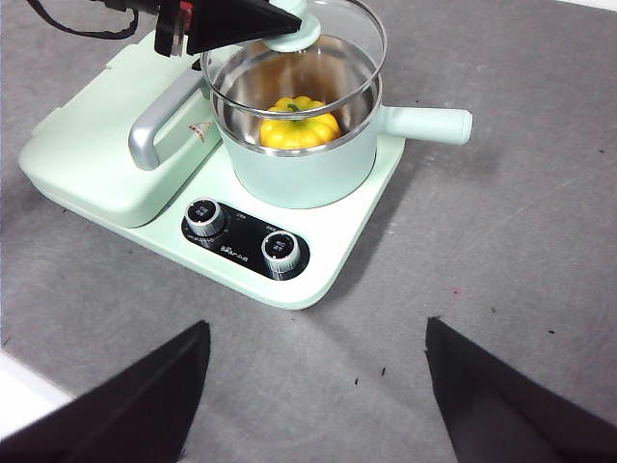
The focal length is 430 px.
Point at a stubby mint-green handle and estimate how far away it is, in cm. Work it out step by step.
Location: (427, 124)
Endpoints: (378, 123), (470, 127)
Apparent span = sqrt((470 - 378)^2 + (127 - 123)^2) = 92 px
Actual span ≈ 8.1 cm
Depth = focal length * actual span / apparent span = 430 * 8.1 / 92 = 37.9 cm
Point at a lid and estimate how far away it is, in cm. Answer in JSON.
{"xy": [249, 74], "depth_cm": 42.6}
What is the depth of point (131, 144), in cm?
40.5
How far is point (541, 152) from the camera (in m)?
0.516
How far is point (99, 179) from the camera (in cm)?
41.9
